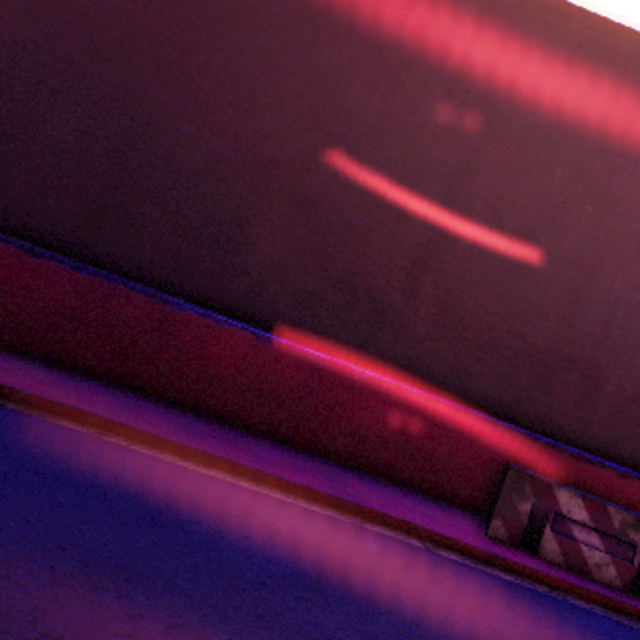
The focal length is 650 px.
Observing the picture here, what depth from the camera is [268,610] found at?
4.66 m

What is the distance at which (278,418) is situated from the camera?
29.5 ft

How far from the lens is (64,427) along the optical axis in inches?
279

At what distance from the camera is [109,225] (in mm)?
9419

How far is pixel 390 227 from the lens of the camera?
31.1ft

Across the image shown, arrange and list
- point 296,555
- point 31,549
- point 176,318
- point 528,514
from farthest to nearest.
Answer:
1. point 176,318
2. point 528,514
3. point 296,555
4. point 31,549

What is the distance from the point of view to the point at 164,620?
4153 mm

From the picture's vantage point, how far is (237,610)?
4.53 metres

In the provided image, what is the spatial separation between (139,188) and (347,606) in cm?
644

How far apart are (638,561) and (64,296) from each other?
7832 millimetres

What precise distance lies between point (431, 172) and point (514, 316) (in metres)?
2.49

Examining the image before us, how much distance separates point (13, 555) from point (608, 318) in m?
7.98

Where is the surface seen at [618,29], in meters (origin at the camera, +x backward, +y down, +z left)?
(-9.18, -4.46, -4.58)

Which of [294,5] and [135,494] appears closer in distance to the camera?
[135,494]

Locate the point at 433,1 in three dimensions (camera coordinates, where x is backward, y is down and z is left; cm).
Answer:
(-936, -476, -172)

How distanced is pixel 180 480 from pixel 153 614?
2.51 m

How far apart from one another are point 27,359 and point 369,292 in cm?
440

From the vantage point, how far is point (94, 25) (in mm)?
9231

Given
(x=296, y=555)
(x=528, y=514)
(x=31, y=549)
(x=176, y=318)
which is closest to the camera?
(x=31, y=549)

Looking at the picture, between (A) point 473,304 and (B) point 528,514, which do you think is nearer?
(B) point 528,514

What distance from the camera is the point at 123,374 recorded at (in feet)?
29.5

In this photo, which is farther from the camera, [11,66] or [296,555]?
[11,66]

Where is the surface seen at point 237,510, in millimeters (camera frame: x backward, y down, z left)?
(-6358, 1752, 703)
